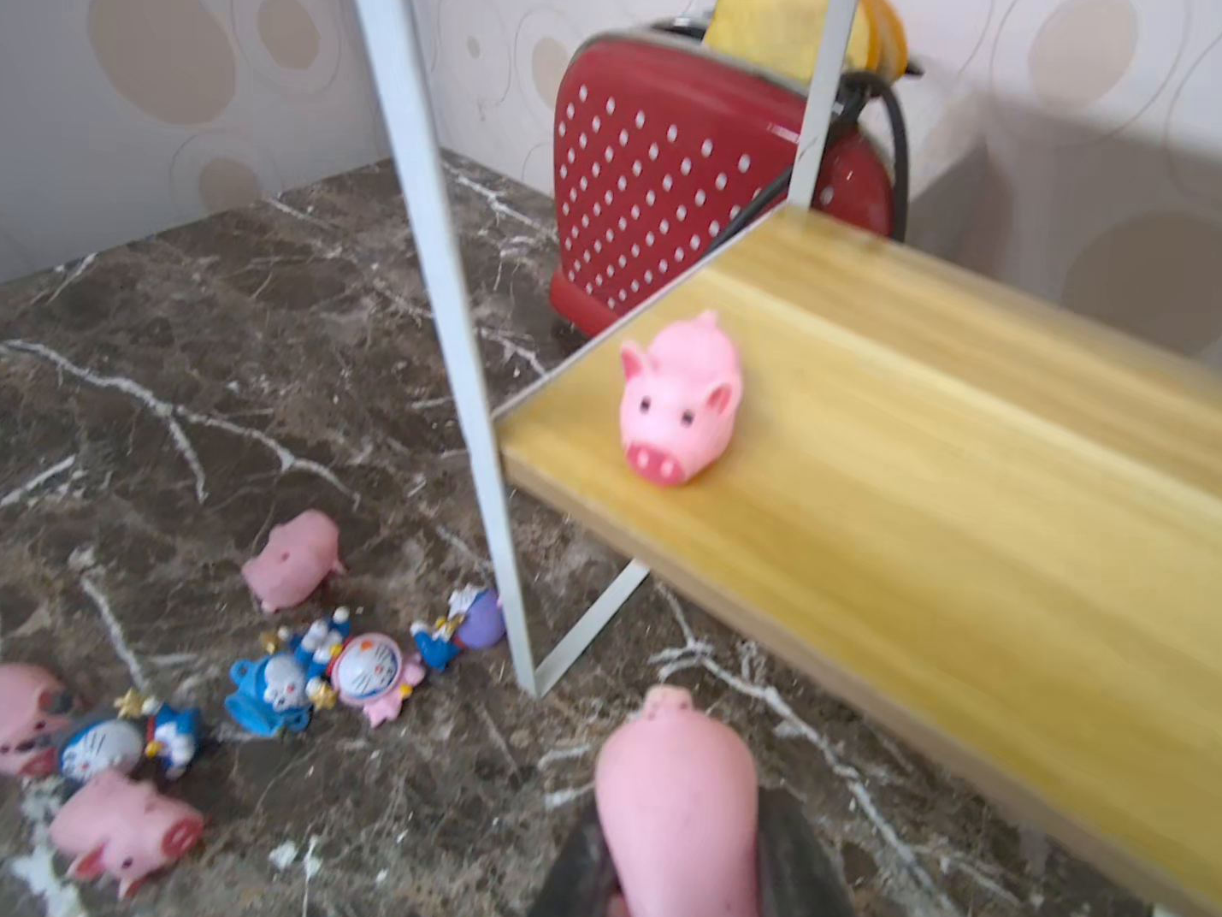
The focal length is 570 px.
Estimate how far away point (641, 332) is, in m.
0.201
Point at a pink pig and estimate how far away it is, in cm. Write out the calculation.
Location: (682, 393)
Opposite edges: (681, 321), (681, 483)
Span in the image = 483 − 321 = 162 px
Actual span ≈ 4.2 cm
Depth = focal length × actual span / span in the image = 570 × 4.2 / 162 = 14.8 cm
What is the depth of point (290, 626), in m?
0.292
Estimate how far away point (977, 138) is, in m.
0.366
